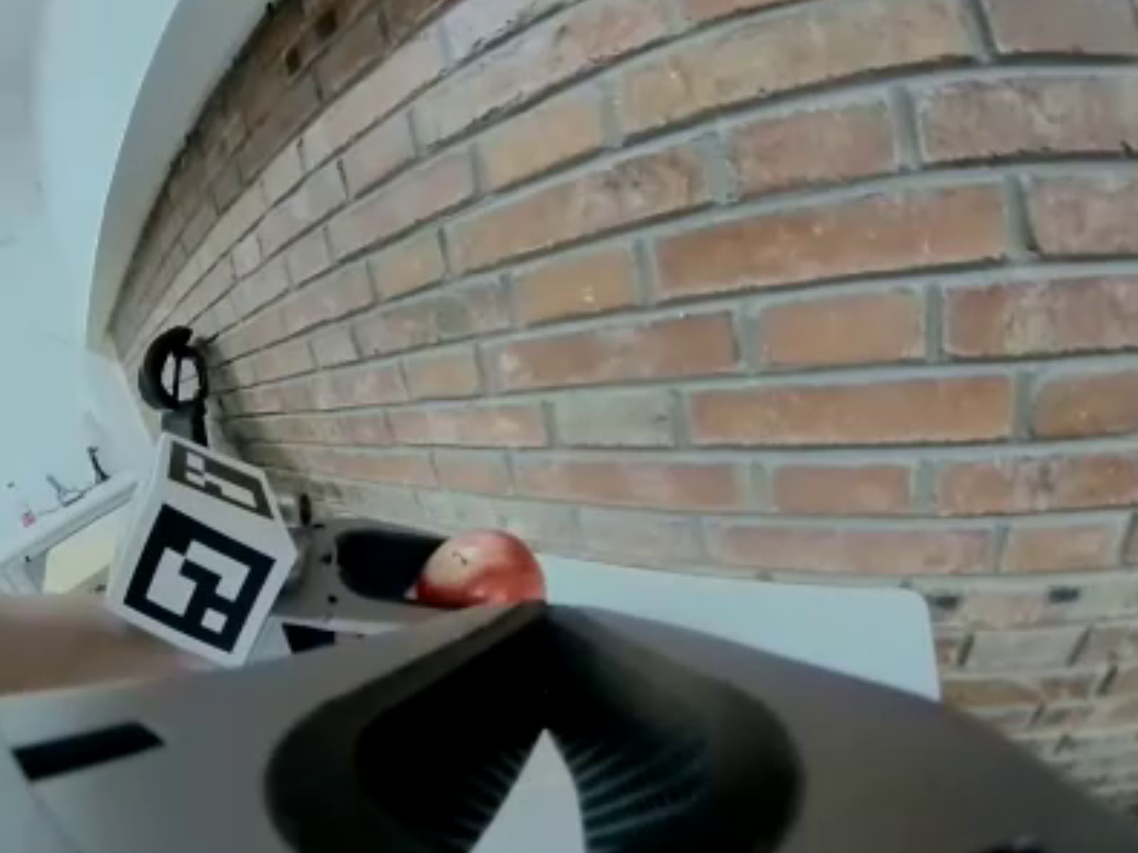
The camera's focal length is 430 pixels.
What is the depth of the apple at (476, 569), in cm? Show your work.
Actual span ≈ 6.9 cm
Endpoints: (424, 569), (540, 569)
Apparent span = 540 - 424 = 116 px
Distance = focal length * actual span / apparent span = 430 * 6.9 / 116 = 25.6 cm
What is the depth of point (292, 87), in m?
0.39
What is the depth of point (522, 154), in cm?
30.7
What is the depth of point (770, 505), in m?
0.32
